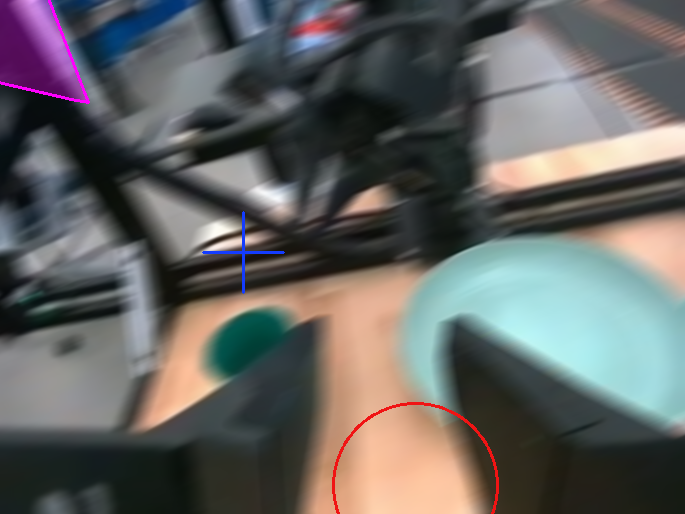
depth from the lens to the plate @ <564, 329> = 441 mm
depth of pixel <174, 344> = 558 mm
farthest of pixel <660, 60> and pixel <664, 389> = pixel <660, 60>
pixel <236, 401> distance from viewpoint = 66 mm
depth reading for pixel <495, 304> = 479 mm
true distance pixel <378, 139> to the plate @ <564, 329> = 264 mm
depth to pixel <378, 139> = 334 mm
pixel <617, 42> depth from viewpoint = 3202 mm
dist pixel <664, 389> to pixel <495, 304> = 161 mm
